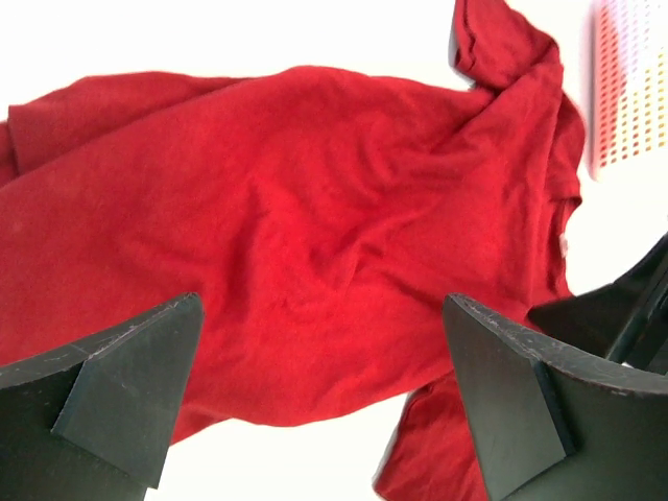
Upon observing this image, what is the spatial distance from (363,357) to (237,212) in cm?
13.8

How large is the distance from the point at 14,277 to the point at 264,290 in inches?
4.96

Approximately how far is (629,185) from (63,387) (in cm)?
63.4

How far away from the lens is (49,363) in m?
0.082

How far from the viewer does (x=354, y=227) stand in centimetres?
31.7

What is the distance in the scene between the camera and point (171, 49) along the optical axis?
26.2 cm

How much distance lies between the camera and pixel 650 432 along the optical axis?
5.3cm

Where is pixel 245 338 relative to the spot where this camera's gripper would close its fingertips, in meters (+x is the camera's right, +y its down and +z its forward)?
(-0.049, 0.033, 0.094)

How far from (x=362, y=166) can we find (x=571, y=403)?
0.910 feet

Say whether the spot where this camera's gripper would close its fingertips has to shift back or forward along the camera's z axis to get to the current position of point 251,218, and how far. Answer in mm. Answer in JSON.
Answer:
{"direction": "forward", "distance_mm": 107}

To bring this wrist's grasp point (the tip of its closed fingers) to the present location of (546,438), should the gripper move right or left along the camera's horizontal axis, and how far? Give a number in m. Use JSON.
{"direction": "right", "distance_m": 0.046}

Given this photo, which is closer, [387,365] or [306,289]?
[306,289]

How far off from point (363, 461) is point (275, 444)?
80 millimetres

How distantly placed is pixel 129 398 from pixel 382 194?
0.881ft

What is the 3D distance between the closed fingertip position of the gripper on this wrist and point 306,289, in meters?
0.129

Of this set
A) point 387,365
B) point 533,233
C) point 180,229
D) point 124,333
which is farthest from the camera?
point 533,233

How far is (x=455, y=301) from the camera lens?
14.0 cm

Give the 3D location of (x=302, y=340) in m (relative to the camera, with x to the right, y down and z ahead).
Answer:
(-0.023, 0.056, 0.272)

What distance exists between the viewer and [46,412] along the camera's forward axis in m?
0.071

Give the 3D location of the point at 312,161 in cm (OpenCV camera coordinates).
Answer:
(-1.8, -7.1, 30.3)

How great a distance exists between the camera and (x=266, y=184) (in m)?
0.279

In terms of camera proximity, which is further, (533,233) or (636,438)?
(533,233)

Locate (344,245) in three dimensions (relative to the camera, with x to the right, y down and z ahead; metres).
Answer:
(0.006, -0.008, 0.303)

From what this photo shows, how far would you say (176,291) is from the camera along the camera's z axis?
0.732 ft

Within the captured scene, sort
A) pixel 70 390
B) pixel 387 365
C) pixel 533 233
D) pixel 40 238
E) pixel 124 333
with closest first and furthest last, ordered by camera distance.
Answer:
pixel 70 390 < pixel 124 333 < pixel 40 238 < pixel 387 365 < pixel 533 233

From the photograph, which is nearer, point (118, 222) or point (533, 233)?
point (118, 222)

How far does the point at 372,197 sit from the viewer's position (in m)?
0.330
